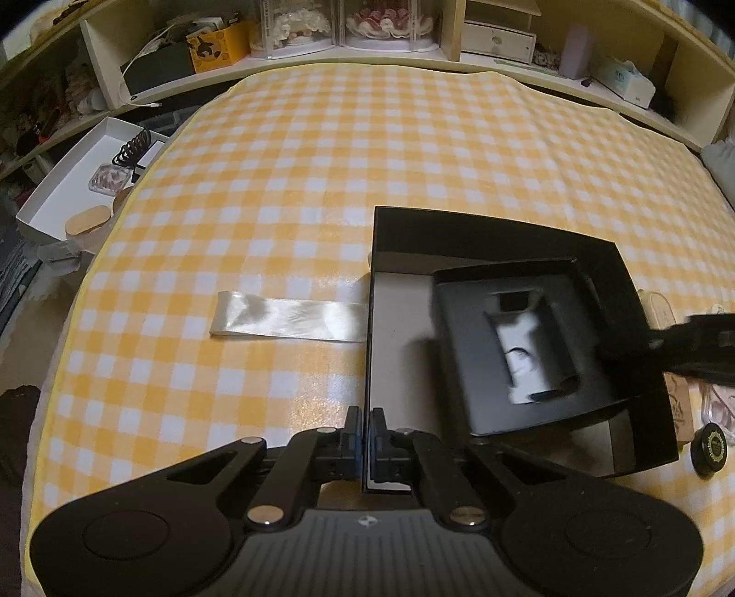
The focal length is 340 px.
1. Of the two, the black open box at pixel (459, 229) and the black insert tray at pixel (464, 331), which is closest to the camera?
The black insert tray is in front.
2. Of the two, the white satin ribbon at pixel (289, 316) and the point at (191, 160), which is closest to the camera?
The white satin ribbon at pixel (289, 316) is in front.
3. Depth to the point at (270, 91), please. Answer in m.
I'd estimate 0.419 m.
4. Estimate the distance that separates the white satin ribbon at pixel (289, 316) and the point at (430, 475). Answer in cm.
19.4 cm
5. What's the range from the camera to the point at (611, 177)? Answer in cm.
Depth: 36.0 cm.
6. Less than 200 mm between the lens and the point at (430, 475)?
Yes.
